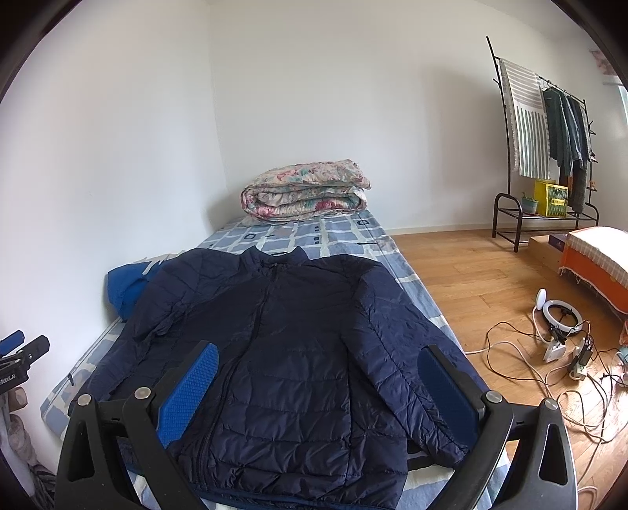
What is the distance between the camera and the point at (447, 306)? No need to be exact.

~0.97 m.

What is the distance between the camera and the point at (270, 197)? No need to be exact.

~1.28 m.

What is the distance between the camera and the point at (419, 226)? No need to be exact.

~1.90 m.

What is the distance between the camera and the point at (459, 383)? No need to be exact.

~0.07 m.

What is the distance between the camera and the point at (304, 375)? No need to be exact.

~0.37 m.

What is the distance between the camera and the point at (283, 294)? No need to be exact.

~0.62 m.

